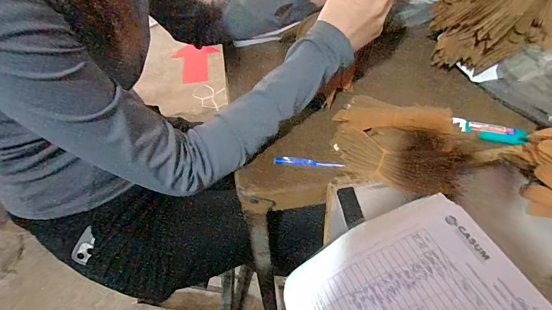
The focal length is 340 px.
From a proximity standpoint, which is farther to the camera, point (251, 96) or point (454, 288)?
point (251, 96)

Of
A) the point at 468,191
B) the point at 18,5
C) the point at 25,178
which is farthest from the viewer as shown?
the point at 25,178

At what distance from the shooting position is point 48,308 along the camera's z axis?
3.514 ft

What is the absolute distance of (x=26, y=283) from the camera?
114.3cm

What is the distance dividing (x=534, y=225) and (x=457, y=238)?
0.320ft

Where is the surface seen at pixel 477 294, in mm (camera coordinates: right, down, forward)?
(175, 121, 295)

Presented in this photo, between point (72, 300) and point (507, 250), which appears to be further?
point (72, 300)

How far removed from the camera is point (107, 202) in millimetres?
506

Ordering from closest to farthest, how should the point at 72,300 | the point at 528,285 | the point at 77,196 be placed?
the point at 528,285, the point at 77,196, the point at 72,300

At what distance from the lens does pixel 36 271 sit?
46.15 inches

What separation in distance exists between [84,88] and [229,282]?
736 millimetres

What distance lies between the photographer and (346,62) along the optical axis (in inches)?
17.51

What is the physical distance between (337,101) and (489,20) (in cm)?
22.4

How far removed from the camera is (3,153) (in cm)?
39.0

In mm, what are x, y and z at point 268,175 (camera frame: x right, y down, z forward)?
(-9, 26, 427)

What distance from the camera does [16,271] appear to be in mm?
1189

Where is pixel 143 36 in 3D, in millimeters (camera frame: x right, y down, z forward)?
(-179, -158, 456)

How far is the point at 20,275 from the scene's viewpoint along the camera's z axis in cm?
117.1

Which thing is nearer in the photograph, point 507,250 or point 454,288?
point 454,288

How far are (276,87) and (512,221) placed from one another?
0.295 metres

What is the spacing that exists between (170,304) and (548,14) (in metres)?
1.121

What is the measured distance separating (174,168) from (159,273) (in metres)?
0.285

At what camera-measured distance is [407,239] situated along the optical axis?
33.8 centimetres
